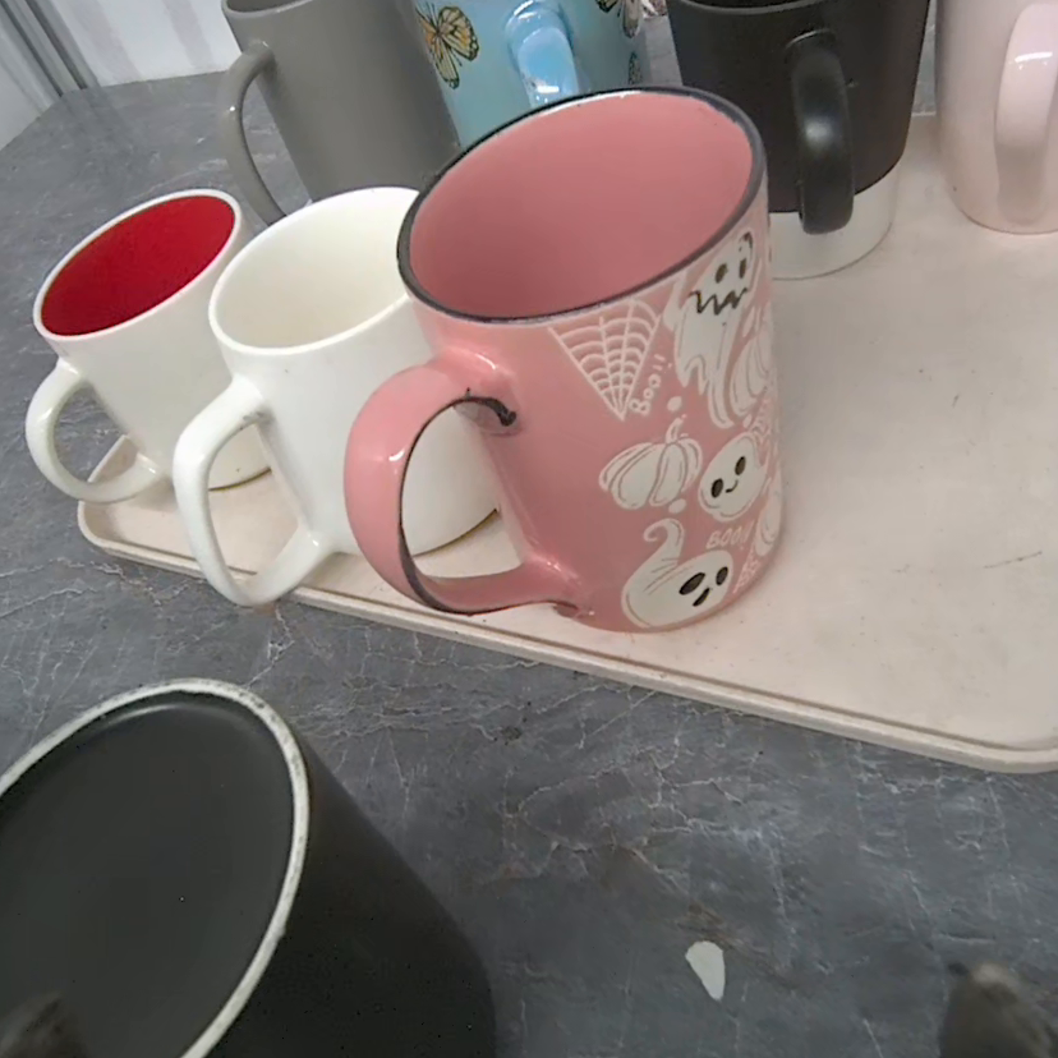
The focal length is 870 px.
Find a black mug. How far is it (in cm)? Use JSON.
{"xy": [822, 13], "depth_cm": 25.9}
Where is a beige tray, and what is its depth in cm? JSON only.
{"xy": [950, 620], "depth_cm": 24.1}
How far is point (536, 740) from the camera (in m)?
0.258
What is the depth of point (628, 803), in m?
0.238
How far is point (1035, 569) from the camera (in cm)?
24.2
